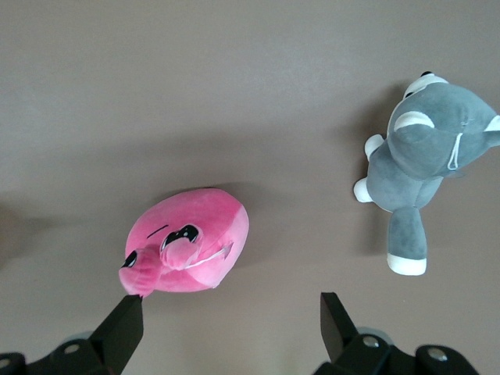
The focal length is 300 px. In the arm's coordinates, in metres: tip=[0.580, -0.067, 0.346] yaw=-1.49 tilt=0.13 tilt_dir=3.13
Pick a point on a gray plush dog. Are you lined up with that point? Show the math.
Gray plush dog: at (426, 157)
Spot straight below the gripper: (245, 173)
Error right in the image ≈ 0.217 m
Error up in the image ≈ 0.046 m
Image right, in the arm's axes = (cos(yaw), sin(yaw)) = (cos(-1.49), sin(-1.49)) = (0.081, -0.997)
Image up, in the arm's axes = (-sin(yaw), cos(yaw)) = (0.997, 0.081)
Move = error right × image right + error up × image up = 0.217 × (0.081, -0.997) + 0.046 × (0.997, 0.081) = (0.063, -0.213) m
New position = tip + move = (0.580, -0.067) + (0.063, -0.213) = (0.643, -0.280) m
Length of the move = √(0.063² + (-0.213)²) = 0.222 m
Lined up (within 0.02 m)? 0.222 ≥ 0.02, so no
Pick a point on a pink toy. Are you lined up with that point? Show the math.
Pink toy: at (187, 242)
Spot straight below the gripper: (245, 173)
Error right in the image ≈ -0.059 m
Error up in the image ≈ -0.039 m
Image right, in the arm's axes = (cos(yaw), sin(yaw)) = (cos(-1.49), sin(-1.49)) = (0.081, -0.997)
Image up, in the arm's axes = (-sin(yaw), cos(yaw)) = (0.997, 0.081)
Move = error right × image right + error up × image up = -0.059 × (0.081, -0.997) + (-0.039) × (0.997, 0.081) = (-0.044, 0.056) m
New position = tip + move = (0.580, -0.067) + (-0.044, 0.056) = (0.536, -0.011) m
Length of the move = √((-0.044)² + 0.056²) = 0.071 m
Lined up (within 0.02 m)? 0.071 ≥ 0.02, so no
